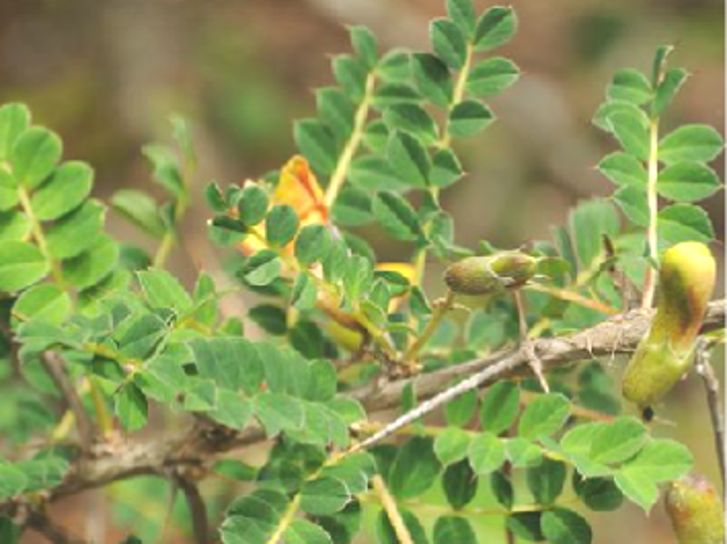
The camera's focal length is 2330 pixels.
> Which is at a greater distance from the camera, the seed pod near (x=672, y=325) or the orange flower near (x=296, y=198)?
A: the seed pod
B: the orange flower
B: the orange flower
> What depth does the camera see the branch near (x=204, y=450) at?
A: 60.1 centimetres
B: 11.1 centimetres
C: 34.2 centimetres
D: 19.4 centimetres
C: 34.2 centimetres
> I'd like the distance from the camera to the stem near (x=652, y=214).
A: 56.6 centimetres
B: 20.0 centimetres
C: 33.6 centimetres
C: 33.6 centimetres
> Check: pixel (x=124, y=374) nearer than 20 centimetres to camera?
A: No
B: Yes
A: No
> What's the depth of pixel (x=319, y=401) in this frame?
A: 67.3 centimetres
B: 32.8 centimetres
C: 16.0 centimetres
D: 138.1 centimetres
B: 32.8 centimetres
